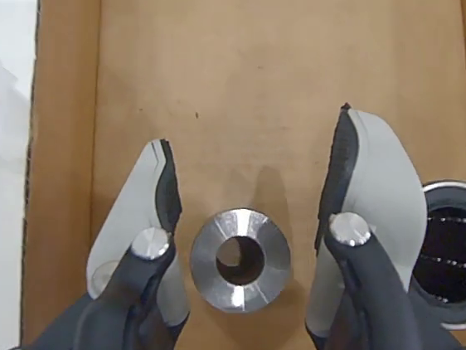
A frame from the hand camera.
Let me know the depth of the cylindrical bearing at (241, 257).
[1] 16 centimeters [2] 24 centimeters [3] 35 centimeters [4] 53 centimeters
[1] 16 centimeters
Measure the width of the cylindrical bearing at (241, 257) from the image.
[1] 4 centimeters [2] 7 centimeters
[1] 4 centimeters
